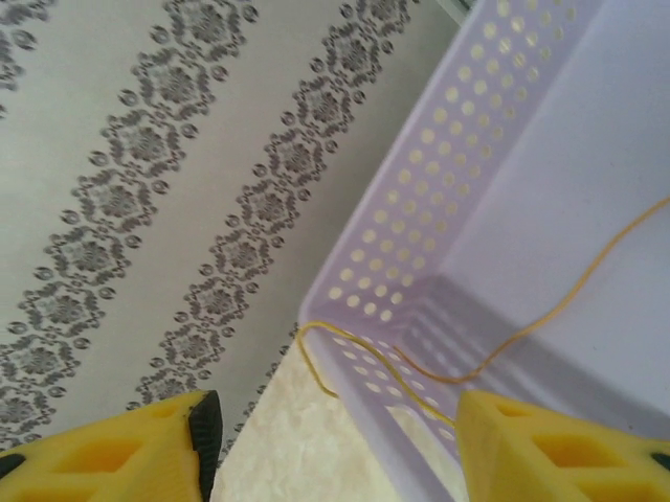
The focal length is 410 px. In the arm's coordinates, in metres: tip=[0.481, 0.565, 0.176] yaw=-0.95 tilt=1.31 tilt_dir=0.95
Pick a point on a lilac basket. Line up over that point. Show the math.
Lilac basket: pixel (531, 149)
Where the gripper would land: (626, 494)
Gap right in the picture ≈ 0.031 m, after correcting for the viewing angle (in raw pixels, the point is left of the landing spot)
Gap up in the picture ≈ 0.198 m
Picture right, in the arm's axes = (cos(yaw), sin(yaw)) = (cos(-0.95), sin(-0.95)) = (0.582, -0.813)
Picture up, in the arm's axes = (-sin(yaw), cos(yaw)) = (0.813, 0.582)
Move = gap right × picture right + gap up × picture up = 0.031 × (0.582, -0.813) + 0.198 × (0.813, 0.582) = (0.179, 0.090) m
Target = tip + move = (0.481, 0.565) + (0.179, 0.090) = (0.660, 0.655) m
Distance to move = √(0.179² + 0.090²) = 0.200 m
Already lined up (within 0.02 m)? 0.200 ≥ 0.02, so no
